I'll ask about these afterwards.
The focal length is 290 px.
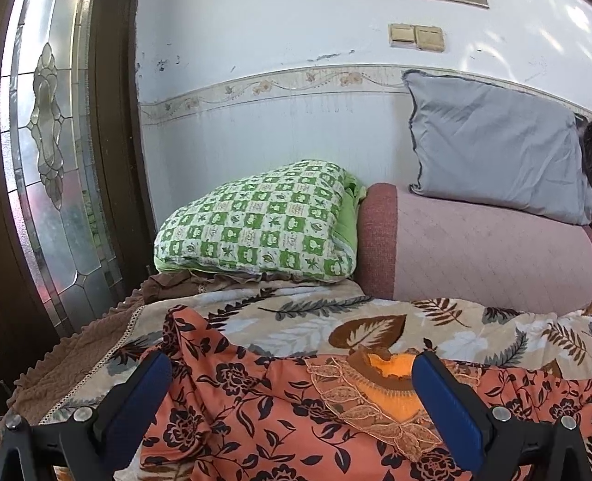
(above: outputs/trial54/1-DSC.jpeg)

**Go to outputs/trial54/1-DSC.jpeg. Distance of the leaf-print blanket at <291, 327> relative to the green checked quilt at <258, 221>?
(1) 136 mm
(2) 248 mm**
(2)

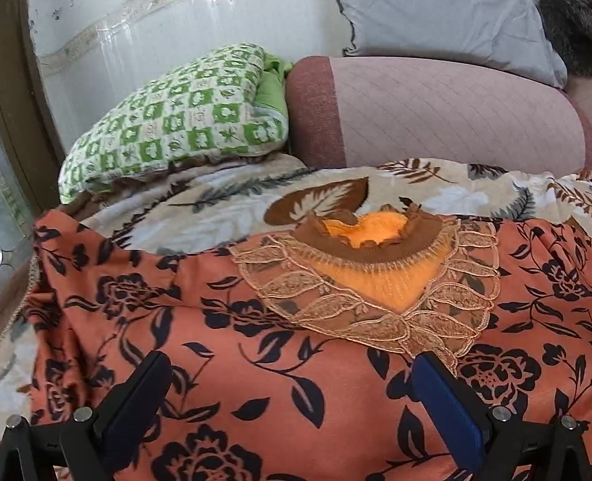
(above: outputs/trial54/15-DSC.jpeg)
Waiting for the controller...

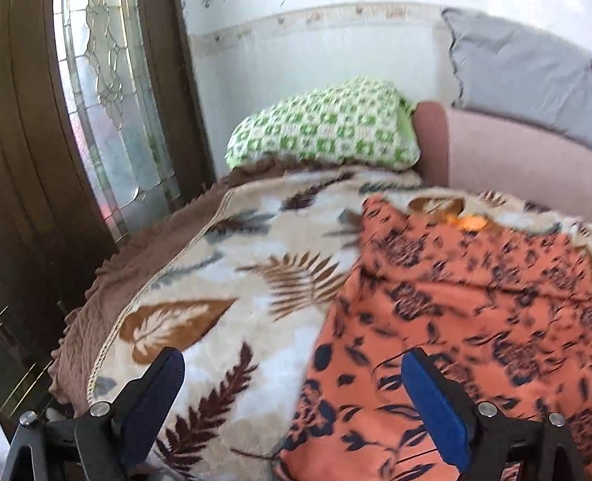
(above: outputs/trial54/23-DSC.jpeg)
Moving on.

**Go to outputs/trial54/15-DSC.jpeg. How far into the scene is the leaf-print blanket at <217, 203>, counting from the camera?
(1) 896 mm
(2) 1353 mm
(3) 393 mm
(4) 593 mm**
(3)

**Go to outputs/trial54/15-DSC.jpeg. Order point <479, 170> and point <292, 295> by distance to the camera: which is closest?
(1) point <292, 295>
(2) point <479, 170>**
(1)

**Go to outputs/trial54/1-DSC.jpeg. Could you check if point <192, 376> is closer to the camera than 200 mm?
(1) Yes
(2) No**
(2)

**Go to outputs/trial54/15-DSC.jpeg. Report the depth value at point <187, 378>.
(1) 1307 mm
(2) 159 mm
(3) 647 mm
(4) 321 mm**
(2)

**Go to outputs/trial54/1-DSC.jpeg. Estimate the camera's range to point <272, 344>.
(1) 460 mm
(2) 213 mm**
(1)

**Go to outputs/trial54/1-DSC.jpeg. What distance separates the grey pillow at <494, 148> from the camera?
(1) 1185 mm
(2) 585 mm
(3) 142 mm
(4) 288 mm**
(2)

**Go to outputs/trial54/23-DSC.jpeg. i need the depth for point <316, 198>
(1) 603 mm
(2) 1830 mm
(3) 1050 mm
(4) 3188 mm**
(1)

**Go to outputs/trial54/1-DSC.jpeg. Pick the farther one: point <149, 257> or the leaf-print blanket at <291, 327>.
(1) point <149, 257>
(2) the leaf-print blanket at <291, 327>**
(1)

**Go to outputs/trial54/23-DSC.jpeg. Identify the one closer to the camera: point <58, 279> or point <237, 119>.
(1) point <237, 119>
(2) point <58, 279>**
(2)

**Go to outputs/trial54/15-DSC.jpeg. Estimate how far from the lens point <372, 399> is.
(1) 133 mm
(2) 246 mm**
(1)

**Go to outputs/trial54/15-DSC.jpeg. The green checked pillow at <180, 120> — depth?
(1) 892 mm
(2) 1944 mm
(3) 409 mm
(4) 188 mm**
(3)

